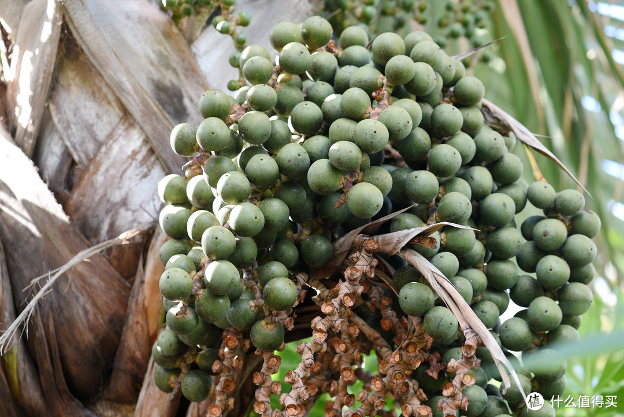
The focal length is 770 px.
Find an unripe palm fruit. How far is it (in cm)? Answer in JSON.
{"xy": [550, 234], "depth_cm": 50.1}
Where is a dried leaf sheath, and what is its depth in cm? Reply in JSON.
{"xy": [461, 313], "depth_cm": 44.0}
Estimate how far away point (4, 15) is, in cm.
61.5
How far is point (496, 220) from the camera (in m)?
0.495
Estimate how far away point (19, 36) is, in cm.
60.2
